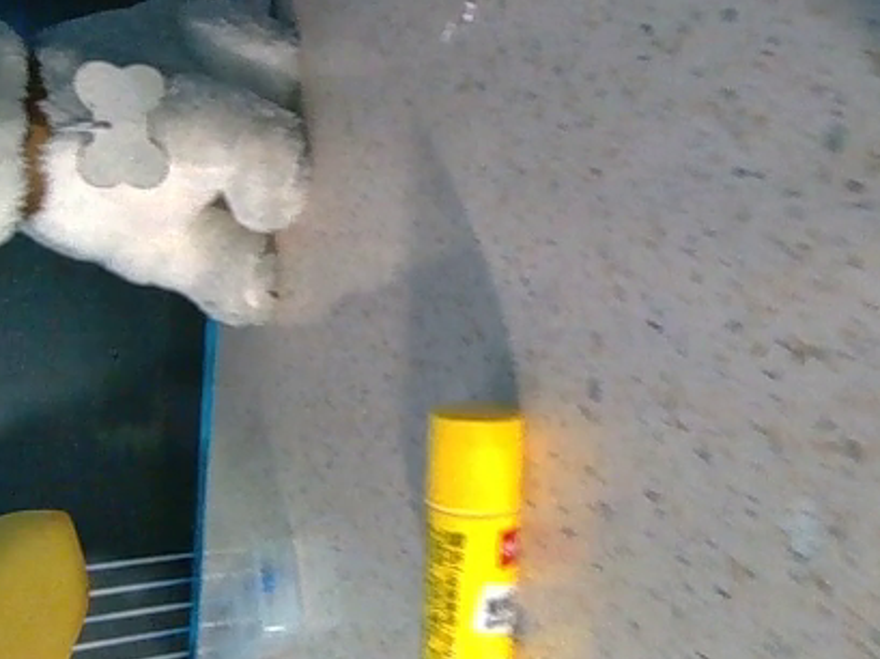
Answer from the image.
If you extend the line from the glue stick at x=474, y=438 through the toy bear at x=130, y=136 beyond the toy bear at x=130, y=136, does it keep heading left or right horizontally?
Left.
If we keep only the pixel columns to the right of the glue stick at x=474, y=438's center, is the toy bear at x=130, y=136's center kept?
No.
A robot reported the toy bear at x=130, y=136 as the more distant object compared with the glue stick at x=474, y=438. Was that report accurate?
Yes.
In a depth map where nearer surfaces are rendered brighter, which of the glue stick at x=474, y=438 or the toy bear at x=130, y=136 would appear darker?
The toy bear.
